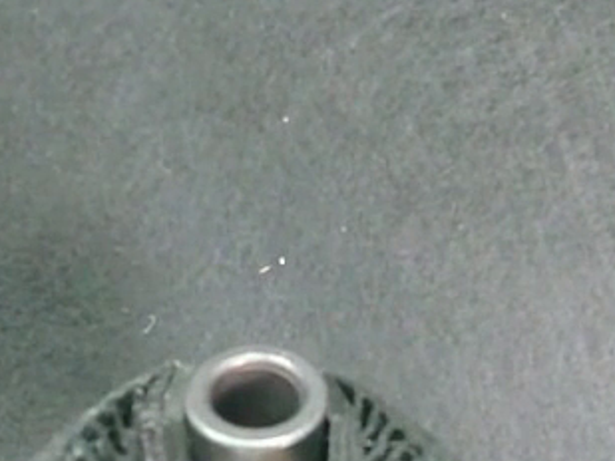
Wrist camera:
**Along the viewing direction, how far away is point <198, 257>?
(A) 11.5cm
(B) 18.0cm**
(B)

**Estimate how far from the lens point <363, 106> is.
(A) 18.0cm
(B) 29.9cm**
(A)

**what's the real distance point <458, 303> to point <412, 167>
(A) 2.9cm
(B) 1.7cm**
(A)

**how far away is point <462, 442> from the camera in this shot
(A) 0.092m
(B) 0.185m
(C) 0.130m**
(B)

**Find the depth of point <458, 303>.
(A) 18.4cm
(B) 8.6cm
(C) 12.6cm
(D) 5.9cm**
(A)

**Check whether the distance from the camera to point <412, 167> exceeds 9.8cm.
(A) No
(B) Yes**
(B)

